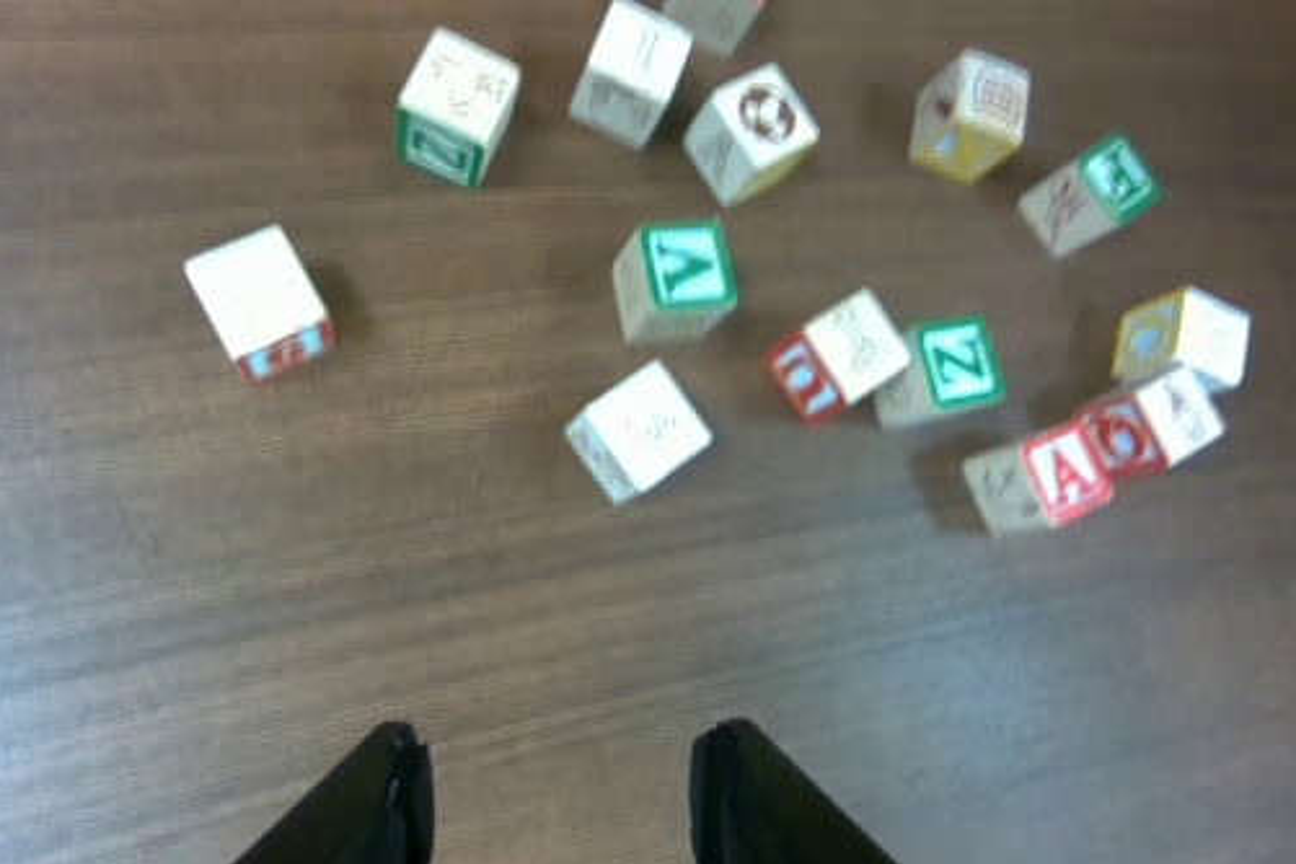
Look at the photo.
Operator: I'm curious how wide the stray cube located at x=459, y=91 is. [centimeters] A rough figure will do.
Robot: 3
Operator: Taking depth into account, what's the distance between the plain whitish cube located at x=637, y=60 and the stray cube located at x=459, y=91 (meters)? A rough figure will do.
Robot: 0.06
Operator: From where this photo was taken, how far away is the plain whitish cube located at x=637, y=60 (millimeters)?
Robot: 278
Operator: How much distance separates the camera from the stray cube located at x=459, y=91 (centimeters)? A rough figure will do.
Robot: 26
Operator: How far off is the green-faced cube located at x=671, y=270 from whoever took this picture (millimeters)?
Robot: 266
